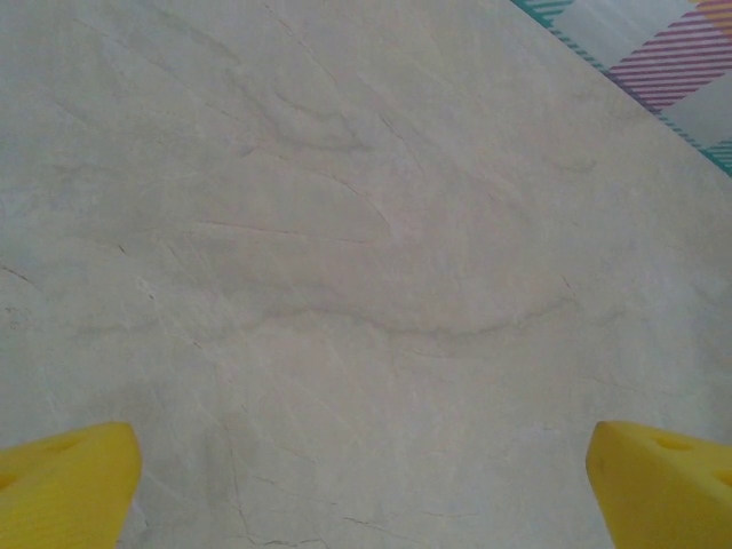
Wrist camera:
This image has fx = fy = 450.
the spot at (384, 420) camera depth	25.5 centimeters
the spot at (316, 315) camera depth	25.3 centimeters
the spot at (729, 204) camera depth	51.2 centimeters
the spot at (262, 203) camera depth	25.6 centimeters
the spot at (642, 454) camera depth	8.5 centimeters
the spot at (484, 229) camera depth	32.8 centimeters
